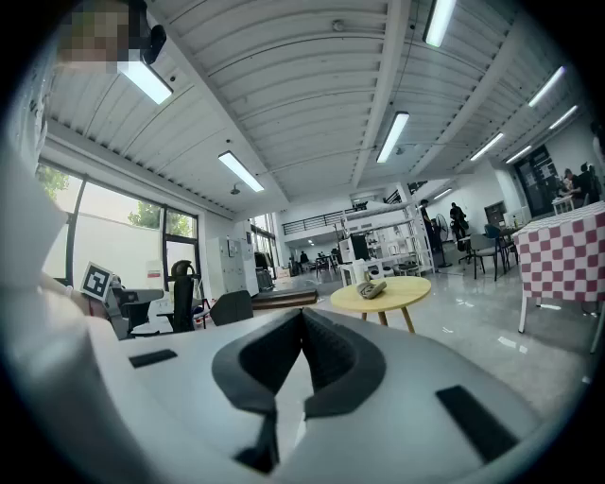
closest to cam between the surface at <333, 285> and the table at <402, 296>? The table at <402, 296>
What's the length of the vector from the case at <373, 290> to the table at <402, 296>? ~0.14 m
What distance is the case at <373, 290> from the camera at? ~0.64 m
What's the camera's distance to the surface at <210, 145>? ~1.68 m
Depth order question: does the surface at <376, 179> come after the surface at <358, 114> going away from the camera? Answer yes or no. Yes
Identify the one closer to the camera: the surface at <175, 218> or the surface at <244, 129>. The surface at <244, 129>
